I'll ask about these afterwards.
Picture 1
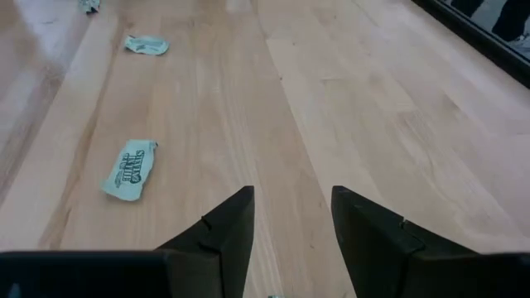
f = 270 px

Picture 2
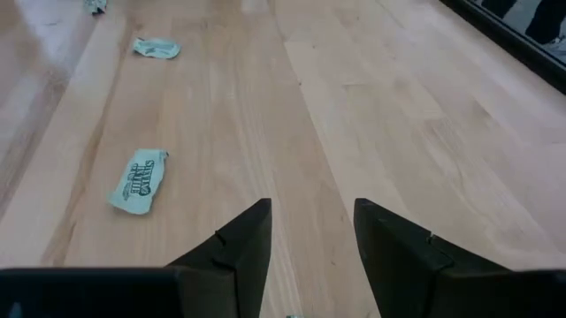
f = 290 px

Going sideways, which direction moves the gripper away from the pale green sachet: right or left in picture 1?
right

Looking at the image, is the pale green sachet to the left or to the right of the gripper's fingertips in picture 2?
left

